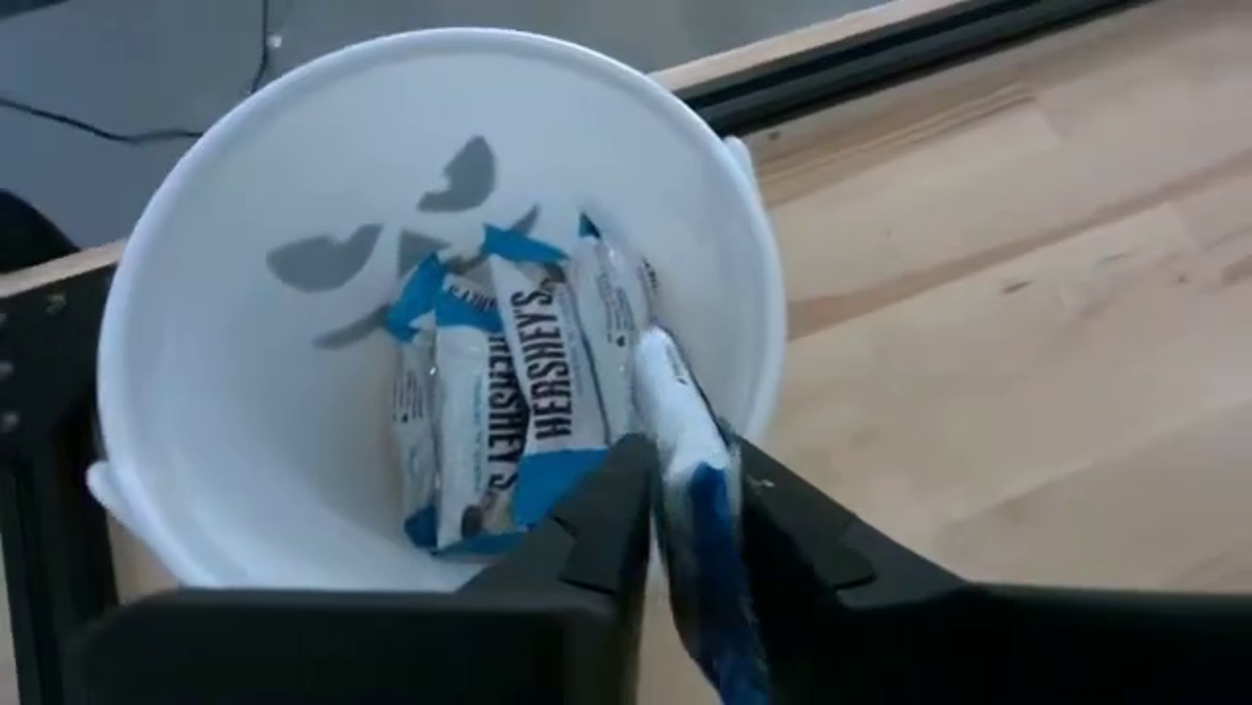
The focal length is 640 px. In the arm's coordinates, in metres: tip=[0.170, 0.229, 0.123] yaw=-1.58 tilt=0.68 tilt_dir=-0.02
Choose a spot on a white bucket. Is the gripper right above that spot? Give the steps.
White bucket: at (186, 275)
Where the gripper would land: (688, 468)
Offset right in the picture ≈ -0.115 m
Offset up in the picture ≈ 0.050 m
Picture right, in the arm's axes = (cos(yaw), sin(yaw)) = (cos(-1.58), sin(-1.58)) = (-0.009, -1.000)
Picture up, in the arm's axes = (-sin(yaw), cos(yaw)) = (1.000, -0.009)
Move = offset right × picture right + offset up × picture up = -0.115 × (-0.009, -1.000) + 0.050 × (1.000, -0.009) = (0.051, 0.115) m
Goal = tip + move = (0.170, 0.229) + (0.051, 0.115) = (0.221, 0.344) m
Distance to move = √(0.051² + 0.115²) = 0.126 m
Lined up (within 0.02 m)? 0.126 ≥ 0.02, so no
